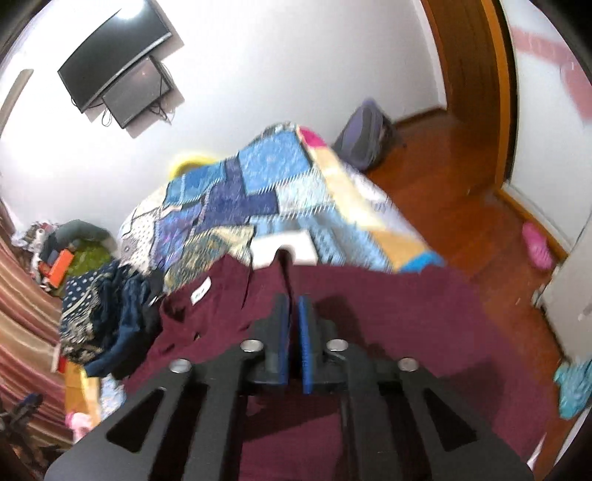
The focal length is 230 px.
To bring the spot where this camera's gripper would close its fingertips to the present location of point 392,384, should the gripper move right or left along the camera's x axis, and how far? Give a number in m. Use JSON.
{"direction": "right", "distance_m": 0.034}

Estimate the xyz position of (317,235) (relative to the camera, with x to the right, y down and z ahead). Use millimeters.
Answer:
(43, -16, 335)

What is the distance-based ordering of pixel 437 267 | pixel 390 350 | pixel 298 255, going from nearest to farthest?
pixel 390 350 → pixel 437 267 → pixel 298 255

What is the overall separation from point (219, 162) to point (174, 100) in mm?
820

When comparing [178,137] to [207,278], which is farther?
[178,137]

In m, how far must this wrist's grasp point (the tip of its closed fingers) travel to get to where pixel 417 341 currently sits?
0.135

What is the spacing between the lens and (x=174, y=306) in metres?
0.348

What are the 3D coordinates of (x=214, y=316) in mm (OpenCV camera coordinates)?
(-103, 99, 296)

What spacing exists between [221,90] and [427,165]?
1.298 metres

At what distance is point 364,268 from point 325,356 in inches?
7.75

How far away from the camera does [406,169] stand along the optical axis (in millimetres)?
1161

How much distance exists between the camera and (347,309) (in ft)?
0.713

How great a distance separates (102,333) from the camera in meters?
0.301

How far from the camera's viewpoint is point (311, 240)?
1.063 feet

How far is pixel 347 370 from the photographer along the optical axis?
0.066 meters

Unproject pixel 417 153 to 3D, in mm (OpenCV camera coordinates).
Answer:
(833, -598, 1210)

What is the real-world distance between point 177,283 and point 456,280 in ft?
1.468

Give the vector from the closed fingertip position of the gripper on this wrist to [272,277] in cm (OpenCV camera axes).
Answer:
(-2.1, 0.2, 14.4)

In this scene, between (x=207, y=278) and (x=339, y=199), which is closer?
(x=207, y=278)

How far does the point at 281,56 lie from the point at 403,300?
1428 mm

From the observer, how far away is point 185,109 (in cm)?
107.8

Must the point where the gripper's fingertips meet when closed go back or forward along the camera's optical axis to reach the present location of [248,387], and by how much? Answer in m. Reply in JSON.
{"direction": "back", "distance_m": 0.064}

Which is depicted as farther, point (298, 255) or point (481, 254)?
point (481, 254)

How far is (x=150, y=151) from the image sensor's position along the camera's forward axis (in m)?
1.169

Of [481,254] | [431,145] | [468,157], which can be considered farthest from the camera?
[431,145]

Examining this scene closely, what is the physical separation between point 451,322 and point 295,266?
19.3 cm

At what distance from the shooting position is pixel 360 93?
4.128 feet
